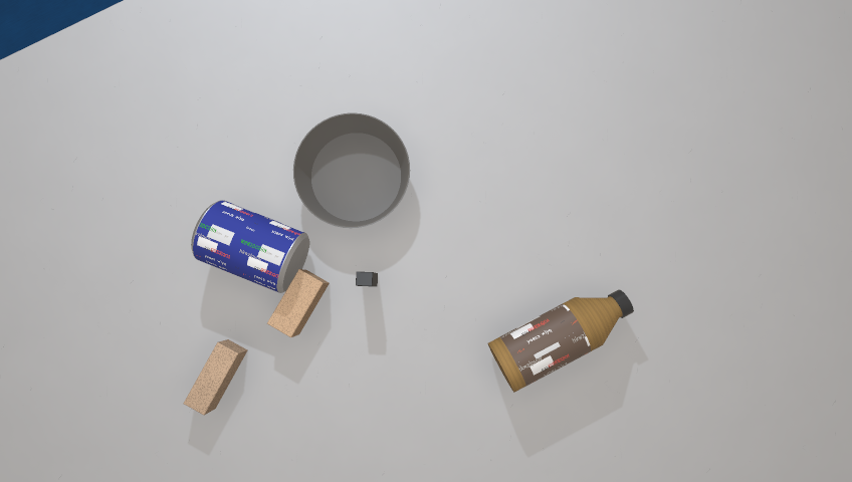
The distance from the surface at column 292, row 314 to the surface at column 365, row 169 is 19.3 cm.
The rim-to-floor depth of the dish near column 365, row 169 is 3.7 cm.
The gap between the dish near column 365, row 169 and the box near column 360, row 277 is 5.0 cm.
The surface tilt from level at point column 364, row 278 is 0°.
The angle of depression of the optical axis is 85°.
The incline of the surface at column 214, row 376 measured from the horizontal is 0°.
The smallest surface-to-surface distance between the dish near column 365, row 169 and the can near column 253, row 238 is 2.2 cm.
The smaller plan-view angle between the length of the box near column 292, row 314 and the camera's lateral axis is 60°.
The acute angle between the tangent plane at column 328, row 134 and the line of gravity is 19°.
